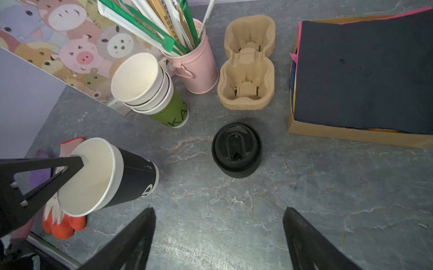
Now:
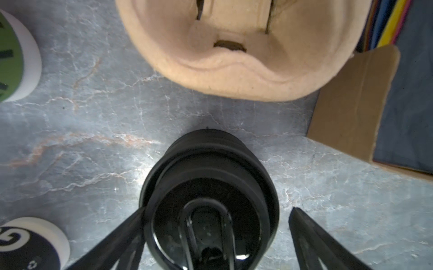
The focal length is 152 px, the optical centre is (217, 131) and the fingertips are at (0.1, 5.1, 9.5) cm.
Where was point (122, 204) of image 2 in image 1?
[204, 166]
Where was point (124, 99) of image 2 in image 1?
[210, 124]
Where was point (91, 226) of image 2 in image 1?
[190, 177]
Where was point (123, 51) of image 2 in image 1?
[212, 109]
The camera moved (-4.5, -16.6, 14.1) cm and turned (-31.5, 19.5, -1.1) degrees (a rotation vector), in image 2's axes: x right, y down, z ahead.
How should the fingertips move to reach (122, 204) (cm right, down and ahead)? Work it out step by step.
Match in image 1: (204, 166)
Lens distortion: small
With the camera's turn undone = (204, 166) rotated by (31.5, -19.5, 1.1) degrees = (145, 77)
Disparity in y = 77 - 204 = -127 px
Pixels from centre = 77 - 131 = -54 px
Depth = (focal length · move down - pixels from centre · move ahead) / disparity = (152 · (-16.6) - (-54) · 14.1) / (-127) = (-2523.2 - (-761.4)) / (-127) = -1761.8 / (-127) = 13.9 cm
Right of the camera ≈ -8.7 cm
Down from the camera ≈ 6.2 cm
Offset = (right, down, depth) - fingertips = (-8.7, 6.2, 13.9) - (0.1, 5.1, 9.5) = (-8.8, 1.1, 4.4) cm
Would closing now pinch that exact spot? no
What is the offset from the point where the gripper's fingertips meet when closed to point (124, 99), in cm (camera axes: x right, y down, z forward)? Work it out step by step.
Match in image 1: (210, 124)
Lens distortion: small
With the camera's turn undone = (210, 124) rotated by (31.5, -19.5, 1.1) degrees = (147, 21)
Disparity in y = 21 - 99 = -78 px
Pixels from centre = 21 - 131 = -110 px
Depth = (focal length · move down - pixels from centre · move ahead) / disparity = (152 · (-16.6) - (-110) · 14.1) / (-78) = (-2523.2 - (-1551)) / (-78) = -972.2 / (-78) = 12.5 cm
Right of the camera ≈ -7.7 cm
Down from the camera ≈ -2.4 cm
Offset = (right, down, depth) - fingertips = (-7.7, -2.4, 12.5) - (0.1, 5.1, 9.5) = (-7.8, -7.5, 3.0) cm
Would closing now pinch that exact spot? no
